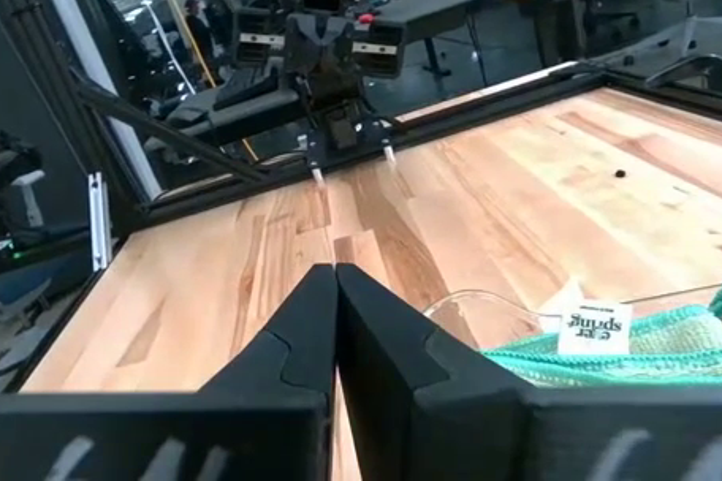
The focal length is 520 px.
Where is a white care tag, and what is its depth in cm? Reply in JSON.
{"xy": [594, 320], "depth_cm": 19.1}
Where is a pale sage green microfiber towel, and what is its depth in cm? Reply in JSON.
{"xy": [686, 352], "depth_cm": 18.4}
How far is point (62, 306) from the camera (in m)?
0.633
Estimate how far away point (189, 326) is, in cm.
48.7
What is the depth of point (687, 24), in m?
2.451
